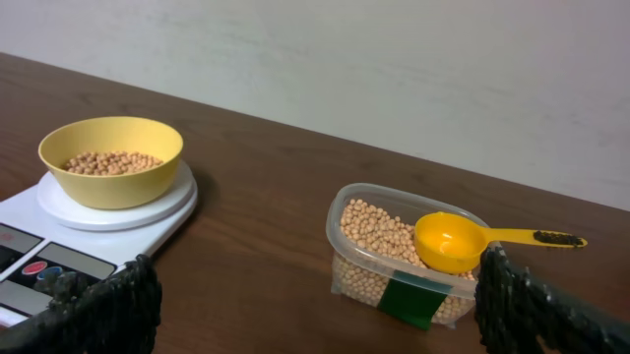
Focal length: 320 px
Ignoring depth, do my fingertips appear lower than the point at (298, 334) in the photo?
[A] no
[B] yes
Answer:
A
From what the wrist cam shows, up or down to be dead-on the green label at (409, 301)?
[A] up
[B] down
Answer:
B
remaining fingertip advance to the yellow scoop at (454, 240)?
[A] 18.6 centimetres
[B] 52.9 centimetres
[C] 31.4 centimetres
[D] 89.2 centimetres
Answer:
A
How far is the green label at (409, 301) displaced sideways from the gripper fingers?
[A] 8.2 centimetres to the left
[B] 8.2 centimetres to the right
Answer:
B
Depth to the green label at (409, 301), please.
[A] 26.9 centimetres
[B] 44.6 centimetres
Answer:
A
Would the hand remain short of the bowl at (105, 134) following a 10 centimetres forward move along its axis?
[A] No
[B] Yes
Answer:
B
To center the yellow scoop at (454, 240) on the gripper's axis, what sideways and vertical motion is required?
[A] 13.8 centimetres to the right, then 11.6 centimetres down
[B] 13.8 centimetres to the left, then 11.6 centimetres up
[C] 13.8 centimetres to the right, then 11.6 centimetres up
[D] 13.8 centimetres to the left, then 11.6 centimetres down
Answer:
A
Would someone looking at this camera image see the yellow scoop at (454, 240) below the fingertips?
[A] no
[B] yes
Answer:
A
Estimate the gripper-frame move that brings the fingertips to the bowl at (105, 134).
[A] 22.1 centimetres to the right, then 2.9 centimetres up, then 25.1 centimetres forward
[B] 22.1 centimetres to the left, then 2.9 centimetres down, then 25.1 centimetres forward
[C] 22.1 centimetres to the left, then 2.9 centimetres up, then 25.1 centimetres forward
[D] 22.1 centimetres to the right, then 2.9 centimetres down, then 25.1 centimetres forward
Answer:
B
